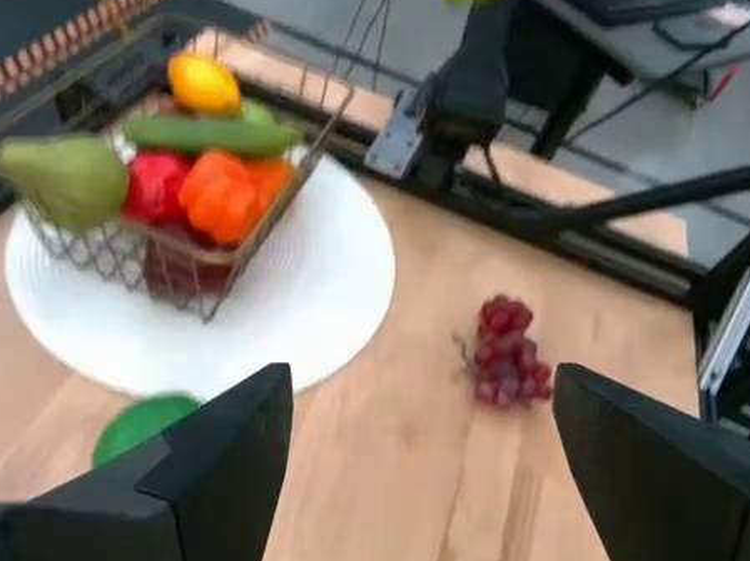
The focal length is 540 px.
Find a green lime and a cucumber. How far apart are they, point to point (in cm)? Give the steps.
Green lime: at (142, 421), depth ≈ 37.1 cm
Cucumber: at (191, 136), depth ≈ 49.4 cm
Offset in the image plane ≈ 23.3 cm
Depth offset = 49.4 − 37.1 = 12.3 cm
Total distance = √(offset in the image plane² + depth offset²) = √(23.3² + 12.3²) = 26.3 cm
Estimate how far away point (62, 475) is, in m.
0.39
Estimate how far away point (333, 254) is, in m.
0.57
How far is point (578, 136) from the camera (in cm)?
240.5
